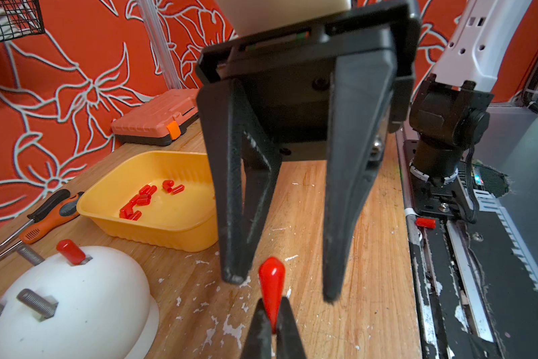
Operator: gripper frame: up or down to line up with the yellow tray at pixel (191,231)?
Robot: down
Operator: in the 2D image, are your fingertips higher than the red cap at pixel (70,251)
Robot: no
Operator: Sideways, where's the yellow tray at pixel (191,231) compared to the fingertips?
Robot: left by 10.6 centimeters
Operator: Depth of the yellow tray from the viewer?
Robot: 29.5 centimeters
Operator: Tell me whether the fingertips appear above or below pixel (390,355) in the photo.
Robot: above
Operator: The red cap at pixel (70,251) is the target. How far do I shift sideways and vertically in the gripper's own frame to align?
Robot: left by 17.3 centimeters; down by 5.0 centimeters
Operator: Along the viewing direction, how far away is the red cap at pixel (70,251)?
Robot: 19.3 centimeters
